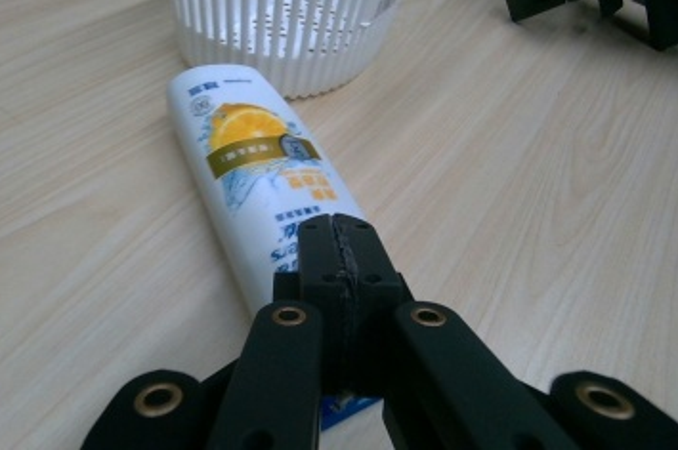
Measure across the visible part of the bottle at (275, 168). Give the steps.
Physical size: about 5.4 cm
Endpoints: (203, 199), (321, 150)
Apparent size = sqrt((321 - 203)^2 + (199 - 150)^2) = 128 px
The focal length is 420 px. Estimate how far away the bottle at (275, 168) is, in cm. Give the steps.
Distance from the camera = focal length * physical size / apparent size = 420 * 5.4 / 128 = 17.7 cm
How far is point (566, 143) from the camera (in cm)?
26.1
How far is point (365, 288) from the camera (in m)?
0.077
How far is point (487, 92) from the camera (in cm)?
28.1
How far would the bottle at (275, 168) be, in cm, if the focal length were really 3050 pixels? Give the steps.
Distance from the camera = focal length * physical size / apparent size = 3050 * 5.4 / 128 = 128.7 cm
